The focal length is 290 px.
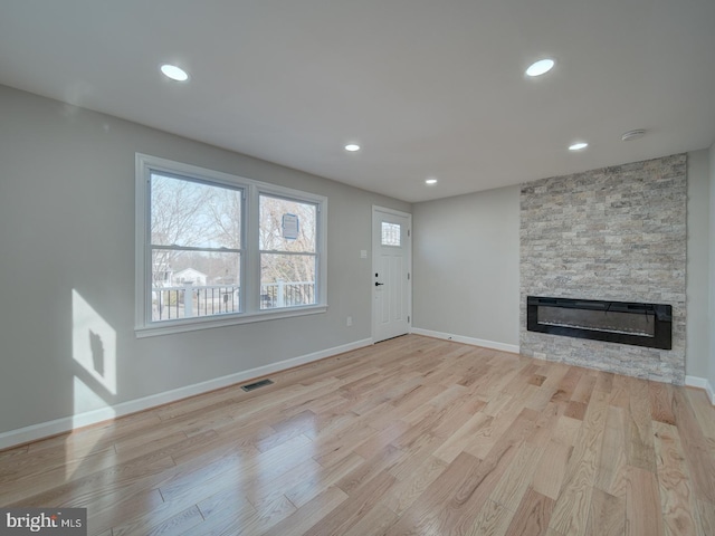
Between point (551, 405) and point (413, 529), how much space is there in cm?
195

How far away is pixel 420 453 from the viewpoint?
1960mm

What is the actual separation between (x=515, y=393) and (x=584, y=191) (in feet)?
8.81

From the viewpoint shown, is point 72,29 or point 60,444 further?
point 60,444

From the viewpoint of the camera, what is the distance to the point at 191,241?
2.79m

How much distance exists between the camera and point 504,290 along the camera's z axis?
432 cm

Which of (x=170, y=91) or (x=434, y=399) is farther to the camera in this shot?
(x=434, y=399)

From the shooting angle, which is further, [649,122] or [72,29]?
[649,122]

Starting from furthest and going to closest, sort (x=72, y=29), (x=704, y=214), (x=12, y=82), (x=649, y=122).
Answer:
(x=704, y=214), (x=649, y=122), (x=12, y=82), (x=72, y=29)

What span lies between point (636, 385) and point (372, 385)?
2828 mm

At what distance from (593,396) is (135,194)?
182 inches

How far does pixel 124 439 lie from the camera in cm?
211

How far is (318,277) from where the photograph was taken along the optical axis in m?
3.93

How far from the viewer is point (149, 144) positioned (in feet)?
8.43

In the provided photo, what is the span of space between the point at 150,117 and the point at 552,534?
378 centimetres

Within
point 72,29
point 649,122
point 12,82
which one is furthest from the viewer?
point 649,122

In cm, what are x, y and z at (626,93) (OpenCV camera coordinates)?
(184, -120, 199)

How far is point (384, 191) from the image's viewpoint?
4.64 meters

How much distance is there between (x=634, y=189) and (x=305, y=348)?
4.35 m

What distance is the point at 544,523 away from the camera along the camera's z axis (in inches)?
56.5

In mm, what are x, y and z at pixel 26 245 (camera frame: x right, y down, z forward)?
(-2351, -163, 2062)

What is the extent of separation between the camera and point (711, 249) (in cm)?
293

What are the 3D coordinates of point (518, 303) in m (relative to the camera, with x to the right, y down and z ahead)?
(2.32, 0.51, 4.18)
